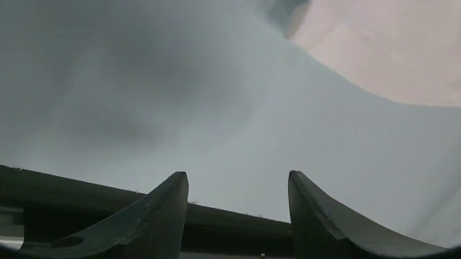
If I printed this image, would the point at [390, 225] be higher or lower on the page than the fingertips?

lower

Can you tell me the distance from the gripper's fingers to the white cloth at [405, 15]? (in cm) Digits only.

13.9

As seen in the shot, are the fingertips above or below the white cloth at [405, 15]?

below

